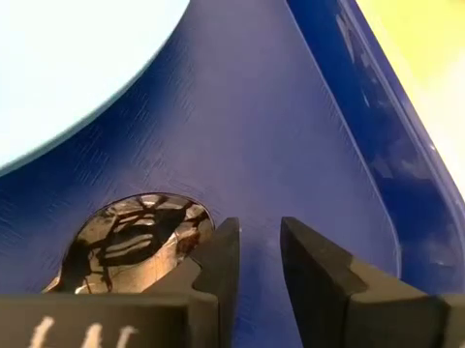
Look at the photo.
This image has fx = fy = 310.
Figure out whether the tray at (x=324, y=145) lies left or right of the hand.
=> Pretty sure it's right.
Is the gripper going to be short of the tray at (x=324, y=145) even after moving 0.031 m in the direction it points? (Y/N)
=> Y
